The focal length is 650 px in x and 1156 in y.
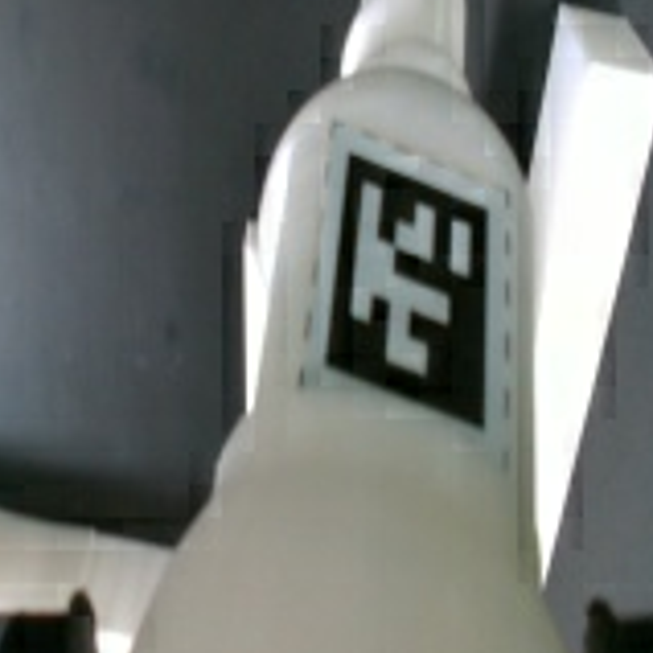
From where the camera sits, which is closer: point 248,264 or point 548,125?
point 548,125

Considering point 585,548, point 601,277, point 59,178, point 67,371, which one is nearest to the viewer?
point 601,277

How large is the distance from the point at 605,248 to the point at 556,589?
113 millimetres

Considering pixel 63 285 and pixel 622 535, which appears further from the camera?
pixel 622 535

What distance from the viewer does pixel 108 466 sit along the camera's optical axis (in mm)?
263

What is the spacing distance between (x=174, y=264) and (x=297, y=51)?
0.211 ft

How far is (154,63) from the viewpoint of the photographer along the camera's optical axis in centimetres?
21.1

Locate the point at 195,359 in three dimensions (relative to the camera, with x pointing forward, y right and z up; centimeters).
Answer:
(24.6, -5.0, -0.7)

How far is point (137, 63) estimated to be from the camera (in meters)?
0.211

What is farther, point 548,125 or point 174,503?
point 174,503

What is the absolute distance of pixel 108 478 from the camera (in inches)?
10.45

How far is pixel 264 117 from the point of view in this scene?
216 millimetres

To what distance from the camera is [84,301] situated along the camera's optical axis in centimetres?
24.0

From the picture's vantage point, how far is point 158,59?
0.211 m

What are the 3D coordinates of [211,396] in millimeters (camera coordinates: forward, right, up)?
(251, -45, -15)

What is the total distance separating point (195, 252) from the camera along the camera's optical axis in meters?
0.232

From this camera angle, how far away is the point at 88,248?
0.233 m

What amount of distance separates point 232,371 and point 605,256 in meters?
0.131

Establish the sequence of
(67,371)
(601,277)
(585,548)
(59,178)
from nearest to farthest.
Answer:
1. (601,277)
2. (59,178)
3. (67,371)
4. (585,548)

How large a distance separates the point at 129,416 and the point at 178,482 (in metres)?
0.026

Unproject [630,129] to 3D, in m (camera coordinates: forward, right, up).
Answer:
(0.182, 0.083, 0.030)

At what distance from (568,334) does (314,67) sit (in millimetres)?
92

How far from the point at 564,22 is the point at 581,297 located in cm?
4.7
